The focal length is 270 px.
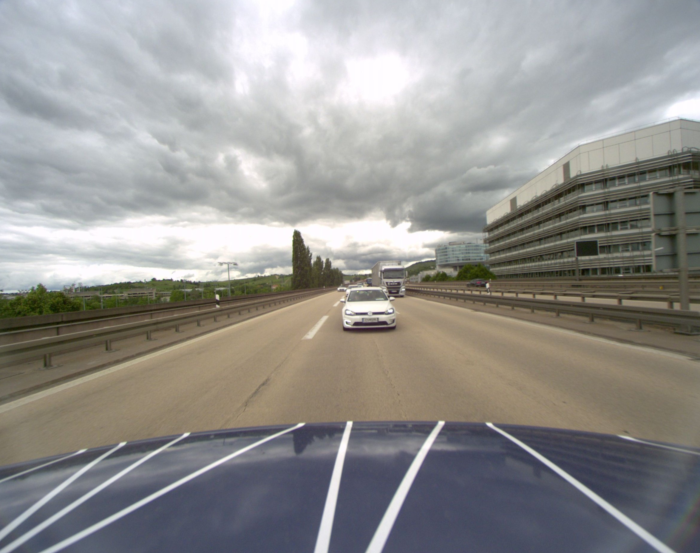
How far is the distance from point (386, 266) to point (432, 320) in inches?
737

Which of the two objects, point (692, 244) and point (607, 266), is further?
point (607, 266)

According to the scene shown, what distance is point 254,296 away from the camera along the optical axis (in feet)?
62.8

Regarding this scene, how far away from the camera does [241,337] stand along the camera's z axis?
9101mm

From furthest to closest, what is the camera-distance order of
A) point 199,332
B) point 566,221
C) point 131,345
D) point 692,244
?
point 566,221
point 199,332
point 131,345
point 692,244

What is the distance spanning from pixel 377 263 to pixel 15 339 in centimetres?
2831

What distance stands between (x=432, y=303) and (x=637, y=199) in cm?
5873

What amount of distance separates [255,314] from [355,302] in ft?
25.7

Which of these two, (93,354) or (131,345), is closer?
(93,354)

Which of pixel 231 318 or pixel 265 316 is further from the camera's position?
pixel 265 316

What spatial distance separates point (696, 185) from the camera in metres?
48.9

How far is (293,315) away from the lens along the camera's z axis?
1518 cm

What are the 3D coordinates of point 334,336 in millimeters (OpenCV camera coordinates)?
(-526, 1979, 8845)

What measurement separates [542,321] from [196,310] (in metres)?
14.0

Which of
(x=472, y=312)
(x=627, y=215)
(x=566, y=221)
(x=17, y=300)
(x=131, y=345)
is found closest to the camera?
(x=131, y=345)

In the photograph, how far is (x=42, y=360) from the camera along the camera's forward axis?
4970 millimetres

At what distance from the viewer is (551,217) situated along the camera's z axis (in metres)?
66.4

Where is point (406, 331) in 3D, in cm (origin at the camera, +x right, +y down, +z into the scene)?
(188, 185, 907)

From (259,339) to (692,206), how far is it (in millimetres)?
11567

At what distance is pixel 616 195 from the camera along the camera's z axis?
51.4 meters

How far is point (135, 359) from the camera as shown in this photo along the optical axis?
6423 mm

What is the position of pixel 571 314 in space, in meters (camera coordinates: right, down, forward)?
(6.89, 1.18, 8.39)

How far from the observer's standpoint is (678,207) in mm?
6071
